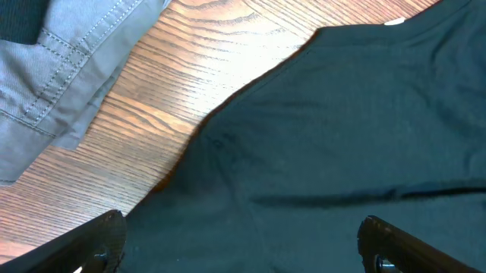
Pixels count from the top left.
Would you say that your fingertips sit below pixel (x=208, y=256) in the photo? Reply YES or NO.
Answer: NO
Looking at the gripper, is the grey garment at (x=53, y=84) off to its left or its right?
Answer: left
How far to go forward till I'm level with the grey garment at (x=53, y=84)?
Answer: about 8.5 cm
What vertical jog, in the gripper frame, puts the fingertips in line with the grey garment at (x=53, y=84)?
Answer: 3.4 cm up
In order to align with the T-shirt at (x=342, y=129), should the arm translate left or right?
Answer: right
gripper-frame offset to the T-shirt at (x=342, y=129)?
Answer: 11.1 cm right, 4.2 cm down, 18.3 cm forward
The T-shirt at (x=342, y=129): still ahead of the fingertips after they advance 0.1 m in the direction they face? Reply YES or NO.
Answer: YES
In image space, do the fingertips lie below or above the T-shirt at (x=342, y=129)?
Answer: below
